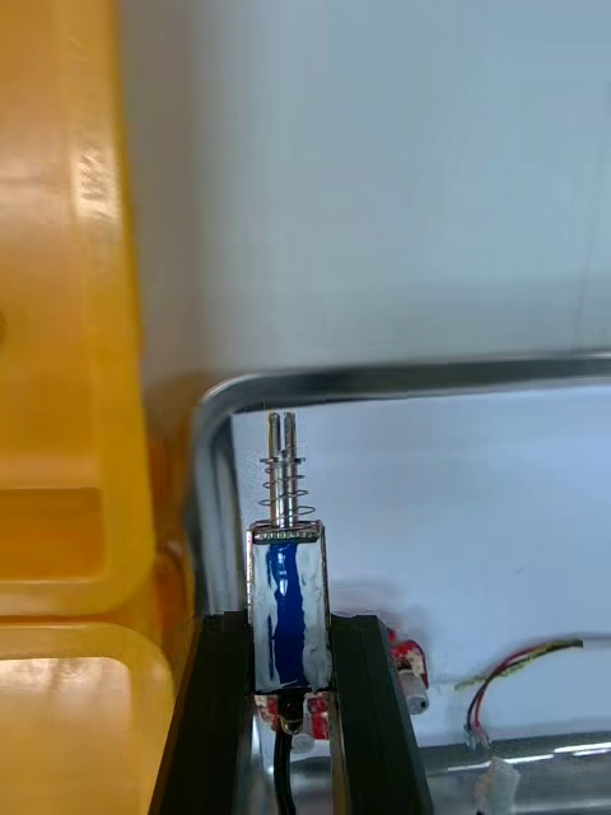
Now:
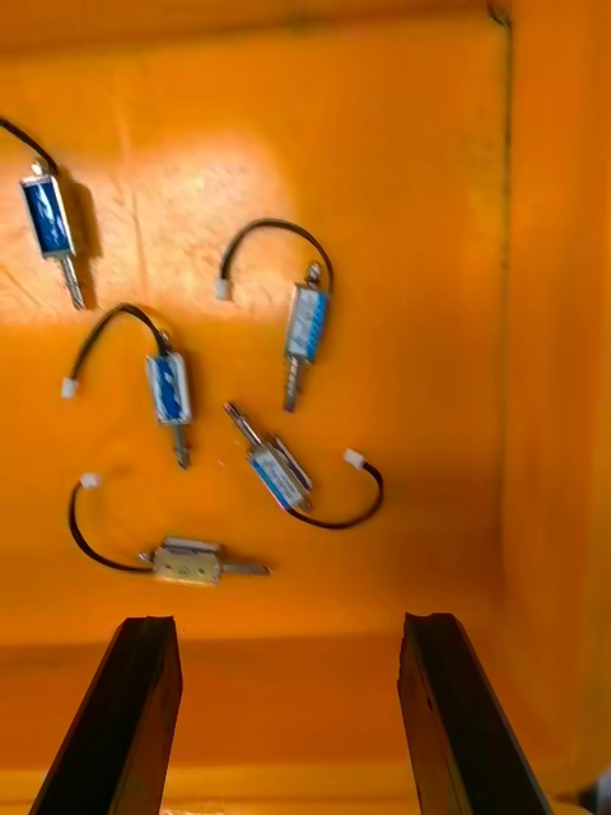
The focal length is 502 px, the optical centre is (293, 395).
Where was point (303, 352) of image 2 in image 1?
out of view
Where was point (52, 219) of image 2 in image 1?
out of view
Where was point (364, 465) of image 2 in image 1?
out of view
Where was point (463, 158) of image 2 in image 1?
out of view
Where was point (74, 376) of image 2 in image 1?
out of view
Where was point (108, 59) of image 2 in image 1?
out of view
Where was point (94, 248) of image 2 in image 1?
out of view
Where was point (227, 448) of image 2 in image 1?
out of view
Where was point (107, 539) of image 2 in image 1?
out of view
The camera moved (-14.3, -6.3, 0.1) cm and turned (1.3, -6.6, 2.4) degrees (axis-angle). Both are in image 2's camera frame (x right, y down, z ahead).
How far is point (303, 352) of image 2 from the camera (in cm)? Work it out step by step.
Match in image 1: out of view, so can't triangulate
Estimated depth ≈ 20.0 cm
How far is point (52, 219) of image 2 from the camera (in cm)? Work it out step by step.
Match in image 1: out of view, so can't triangulate
Estimated depth ≈ 19.6 cm
